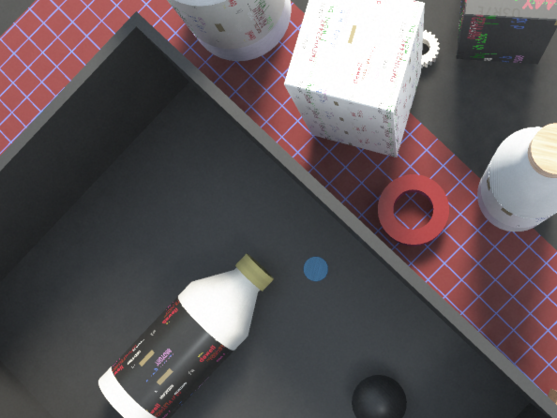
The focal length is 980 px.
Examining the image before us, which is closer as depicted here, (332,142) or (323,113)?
(323,113)

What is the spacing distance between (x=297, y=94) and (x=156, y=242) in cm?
23.2

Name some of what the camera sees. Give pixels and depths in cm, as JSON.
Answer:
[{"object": "ball", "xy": [379, 402], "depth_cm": 75.0}, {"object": "coin", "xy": [315, 269], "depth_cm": 80.7}]

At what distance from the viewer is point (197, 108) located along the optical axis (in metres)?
0.837

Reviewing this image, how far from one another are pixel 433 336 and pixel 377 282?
6.2 cm

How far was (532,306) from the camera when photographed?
0.787m

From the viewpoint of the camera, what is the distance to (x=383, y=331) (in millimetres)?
797

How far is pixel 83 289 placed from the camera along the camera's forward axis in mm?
833

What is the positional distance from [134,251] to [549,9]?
15.17 inches

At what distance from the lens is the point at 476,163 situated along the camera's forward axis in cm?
80.5

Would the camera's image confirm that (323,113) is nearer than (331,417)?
Yes

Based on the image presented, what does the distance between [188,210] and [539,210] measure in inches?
12.01

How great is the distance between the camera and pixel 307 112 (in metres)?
0.722

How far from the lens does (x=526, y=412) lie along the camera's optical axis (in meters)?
0.753

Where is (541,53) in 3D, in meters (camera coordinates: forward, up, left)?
(0.774, 0.122, -0.207)

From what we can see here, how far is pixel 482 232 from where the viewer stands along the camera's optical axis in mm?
798

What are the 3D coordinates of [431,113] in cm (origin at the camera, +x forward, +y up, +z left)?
(81.4, 7.9, -12.7)
